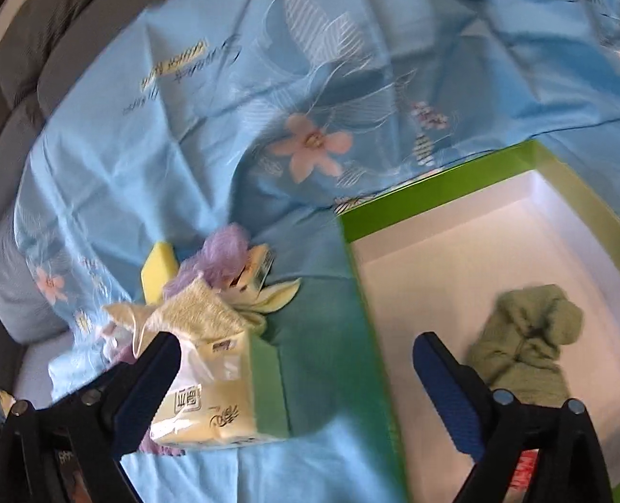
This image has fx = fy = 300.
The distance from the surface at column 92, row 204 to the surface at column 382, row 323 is 428 millimetres.
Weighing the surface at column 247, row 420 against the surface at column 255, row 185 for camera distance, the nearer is the surface at column 247, row 420.
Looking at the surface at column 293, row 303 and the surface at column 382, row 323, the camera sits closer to the surface at column 382, row 323.
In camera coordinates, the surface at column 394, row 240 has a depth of 260 millimetres.
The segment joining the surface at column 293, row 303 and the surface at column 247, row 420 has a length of 133 millimetres.
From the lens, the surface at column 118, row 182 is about 333 millimetres away.
